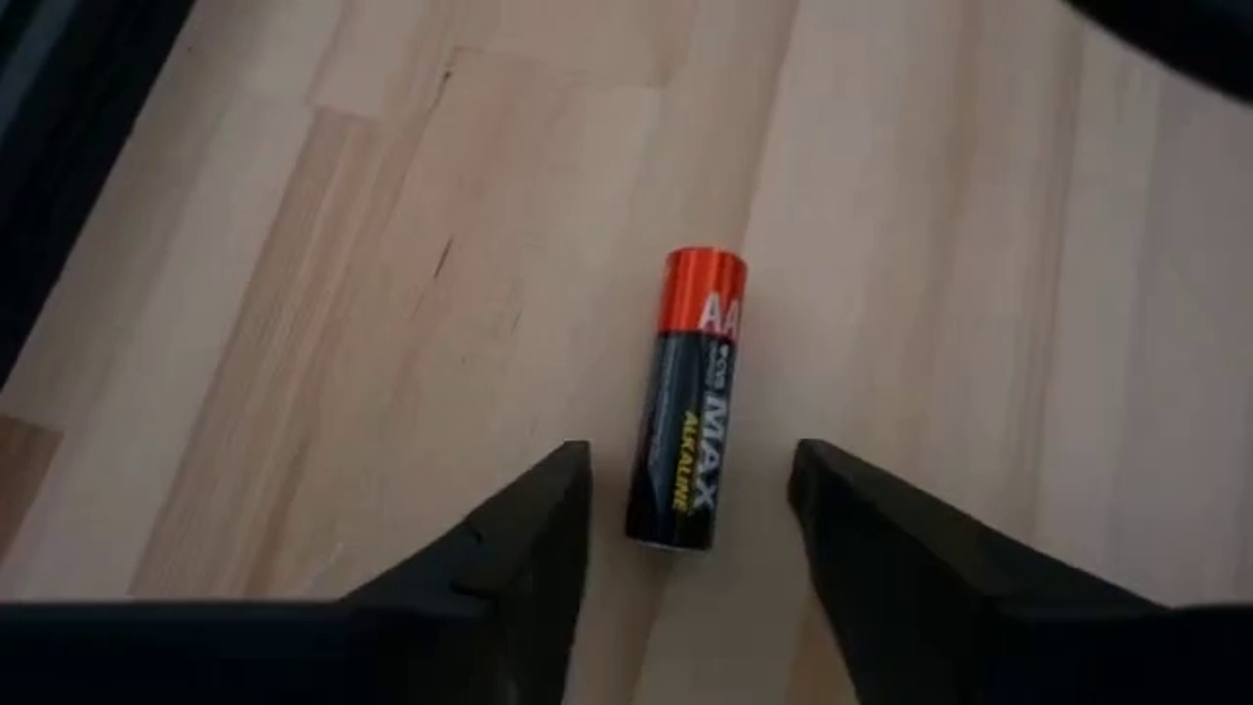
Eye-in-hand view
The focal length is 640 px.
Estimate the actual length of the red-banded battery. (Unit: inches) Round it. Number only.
2

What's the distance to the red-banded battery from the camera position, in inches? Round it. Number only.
4

